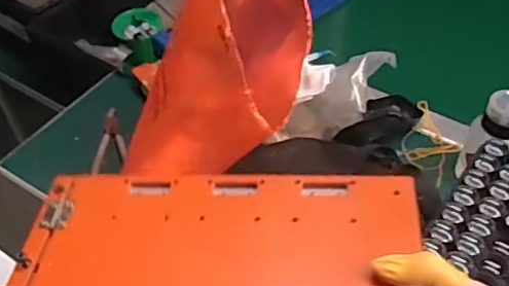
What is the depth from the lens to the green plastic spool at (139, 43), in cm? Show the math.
Edges: (130, 9), (130, 72)
Physical size across the line of sight ≈ 8.8 cm
Apparent size = 72 − 9 = 63 px
Focal length ≈ 580 px
Distance from the camera = focal length × physical size / apparent size = 580 × 8.8 / 63 = 81.0 cm
